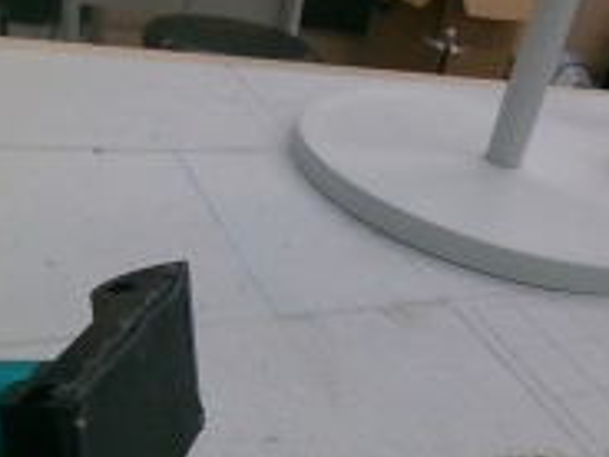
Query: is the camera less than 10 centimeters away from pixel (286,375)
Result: No.
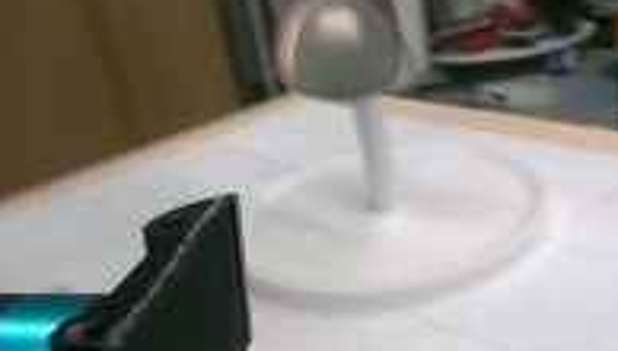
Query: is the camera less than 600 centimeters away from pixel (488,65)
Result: Yes.
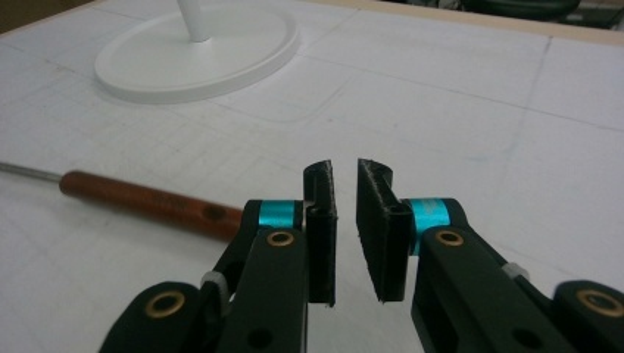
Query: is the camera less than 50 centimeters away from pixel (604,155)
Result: Yes.
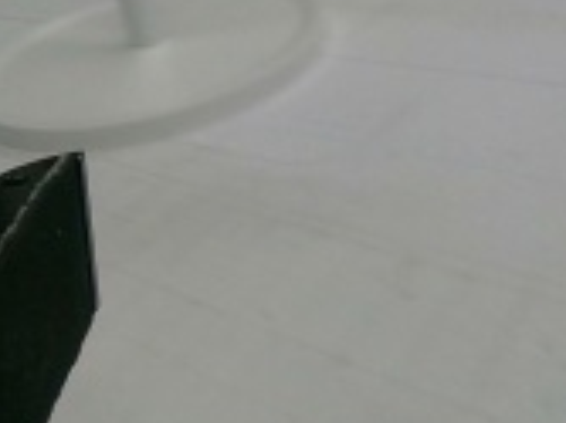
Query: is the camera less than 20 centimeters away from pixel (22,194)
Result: Yes.
